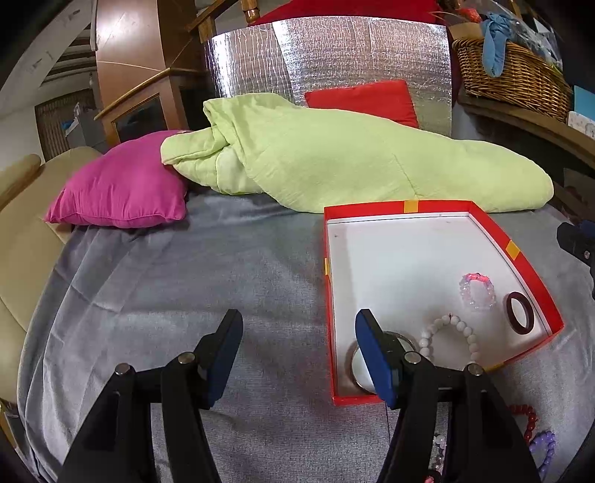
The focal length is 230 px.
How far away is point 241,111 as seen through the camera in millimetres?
369

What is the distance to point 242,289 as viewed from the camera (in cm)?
27.7

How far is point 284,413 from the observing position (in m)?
0.157

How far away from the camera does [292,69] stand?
0.675 metres

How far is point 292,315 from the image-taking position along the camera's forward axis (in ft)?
0.780

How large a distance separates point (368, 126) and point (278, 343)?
35.4 centimetres

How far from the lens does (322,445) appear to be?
0.130 metres

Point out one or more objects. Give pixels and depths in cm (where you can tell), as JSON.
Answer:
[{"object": "round silver-rimmed bangle", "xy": [353, 366]}, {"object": "red bead string", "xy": [531, 423]}, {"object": "purple bead bracelet", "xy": [545, 446]}, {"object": "white bead bracelet", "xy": [450, 334]}, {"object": "red cardboard tray", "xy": [439, 206], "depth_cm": 31.4}]

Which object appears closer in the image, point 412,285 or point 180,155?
point 412,285

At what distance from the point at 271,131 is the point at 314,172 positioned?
0.337 ft

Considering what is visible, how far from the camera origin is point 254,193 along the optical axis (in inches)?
15.87

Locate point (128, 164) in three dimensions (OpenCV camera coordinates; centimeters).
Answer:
(-38.3, -20.7, 38.2)

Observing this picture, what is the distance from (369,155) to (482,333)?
30.0 cm

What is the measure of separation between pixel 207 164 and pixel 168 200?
0.343 ft

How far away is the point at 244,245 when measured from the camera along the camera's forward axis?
0.353m

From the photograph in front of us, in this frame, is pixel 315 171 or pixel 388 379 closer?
pixel 388 379

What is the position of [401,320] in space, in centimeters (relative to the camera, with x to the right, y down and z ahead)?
(10.3, 6.5, 20.3)

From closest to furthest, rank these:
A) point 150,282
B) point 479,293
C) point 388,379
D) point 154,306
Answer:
point 388,379 < point 479,293 < point 154,306 < point 150,282
